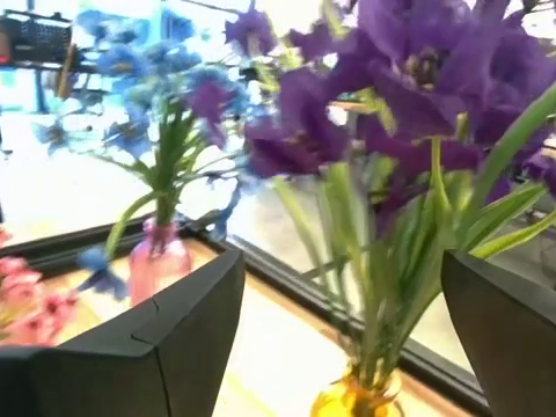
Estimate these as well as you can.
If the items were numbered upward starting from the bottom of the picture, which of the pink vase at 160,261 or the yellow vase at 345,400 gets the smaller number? the yellow vase
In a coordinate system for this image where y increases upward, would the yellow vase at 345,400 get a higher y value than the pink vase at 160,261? no
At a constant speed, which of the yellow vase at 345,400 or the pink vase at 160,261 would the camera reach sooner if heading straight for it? the yellow vase
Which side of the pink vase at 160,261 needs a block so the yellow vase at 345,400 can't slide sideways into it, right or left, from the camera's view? right
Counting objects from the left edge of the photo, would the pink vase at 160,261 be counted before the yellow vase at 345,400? yes
